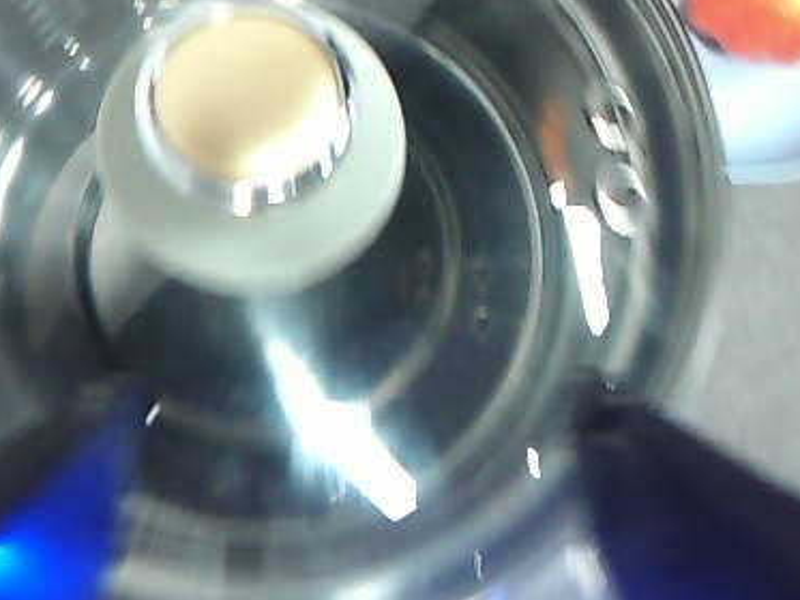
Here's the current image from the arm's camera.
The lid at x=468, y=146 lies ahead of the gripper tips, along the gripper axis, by 18 cm.
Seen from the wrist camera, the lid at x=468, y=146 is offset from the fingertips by 4 cm right.
